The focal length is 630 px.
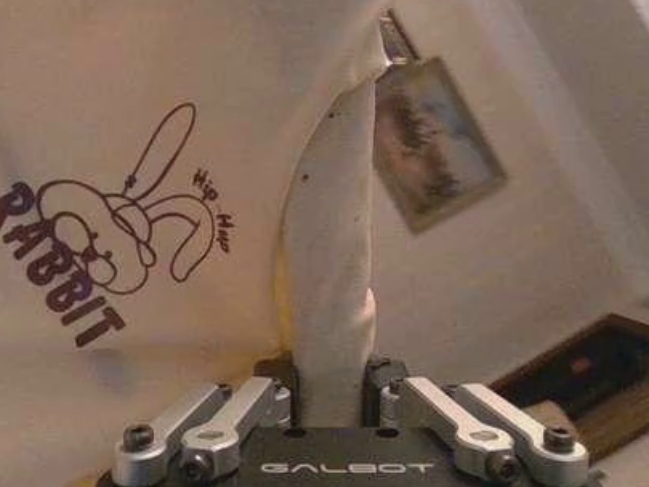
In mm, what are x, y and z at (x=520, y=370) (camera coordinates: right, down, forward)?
(1093, 715, 3590)

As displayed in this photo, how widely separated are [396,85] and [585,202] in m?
1.29

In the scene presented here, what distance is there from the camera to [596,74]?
3202 millimetres

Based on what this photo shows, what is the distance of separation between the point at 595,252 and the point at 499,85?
3.656ft

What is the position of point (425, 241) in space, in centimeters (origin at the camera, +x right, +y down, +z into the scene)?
(57.5, -1.6, 364.1)

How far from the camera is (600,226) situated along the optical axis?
145.34 inches

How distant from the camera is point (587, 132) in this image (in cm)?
362.3

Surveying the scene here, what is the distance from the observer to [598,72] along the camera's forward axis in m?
3.18

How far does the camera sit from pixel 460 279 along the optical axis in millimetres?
3667

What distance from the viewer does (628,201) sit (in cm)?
363.8

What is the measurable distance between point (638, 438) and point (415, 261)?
1495 millimetres

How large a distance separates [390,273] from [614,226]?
4.353 feet

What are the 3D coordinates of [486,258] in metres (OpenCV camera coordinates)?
(0.928, 0.086, 3.667)

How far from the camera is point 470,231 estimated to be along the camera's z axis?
3651 millimetres

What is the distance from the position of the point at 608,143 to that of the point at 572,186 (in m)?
0.31

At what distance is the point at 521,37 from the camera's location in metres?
3.59

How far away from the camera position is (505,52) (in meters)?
3.60
